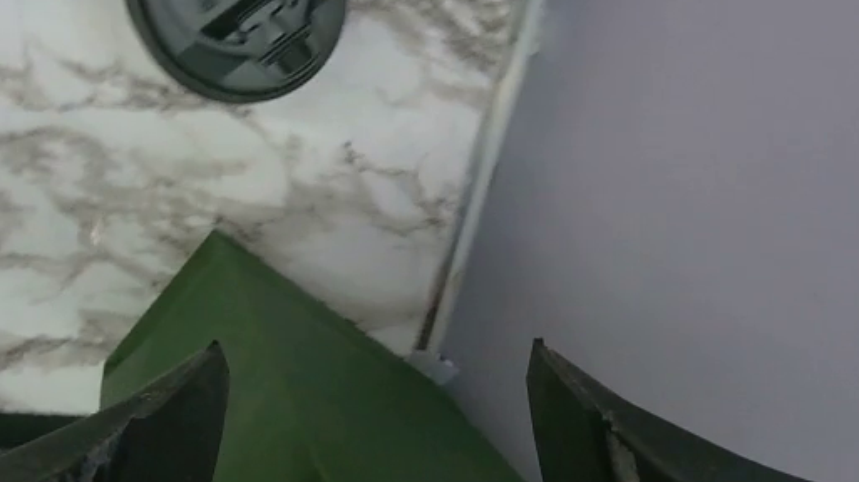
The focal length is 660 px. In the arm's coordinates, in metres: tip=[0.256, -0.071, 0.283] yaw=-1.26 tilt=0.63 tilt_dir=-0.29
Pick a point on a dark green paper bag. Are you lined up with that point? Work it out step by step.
Dark green paper bag: pixel (315, 434)
Going straight down, the gripper lands at: (213, 153)
Offset right in the picture ≈ 0.000 m
Offset up in the picture ≈ -0.062 m
Picture right, in the arm's axes = (cos(yaw), sin(yaw)) = (cos(-1.26), sin(-1.26)) = (0.306, -0.952)
Picture up, in the arm's axes = (-sin(yaw), cos(yaw)) = (0.952, 0.306)
Move = offset right · picture right + offset up · picture up = 0.000 · (0.306, -0.952) + (-0.062) · (0.952, 0.306) = (-0.059, -0.019) m
New position = tip + move = (0.256, -0.071) + (-0.059, -0.019) = (0.197, -0.090) m
Length of the move = √((-0.059)² + (-0.019)²) = 0.062 m
Lined up (within 0.02 m)? 0.062 ≥ 0.02, so no
